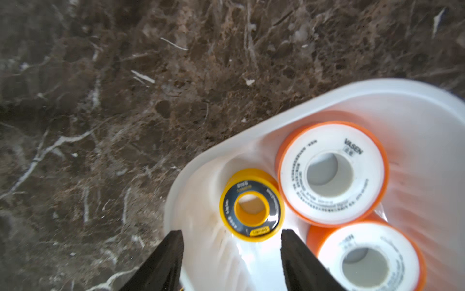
Turn the picture upside down. Is the white-and-orange spool seen at x=335, y=149 now to the right or left of the yellow dark-faced spool seen at x=254, y=227?
Options: right | left

left

If a scanner moves across this frame right to left, which of the white-and-orange spool seen at x=335, y=149 or the yellow dark-faced spool seen at x=254, y=227 gets scanned earlier?
Options: the yellow dark-faced spool | the white-and-orange spool

the white-and-orange spool

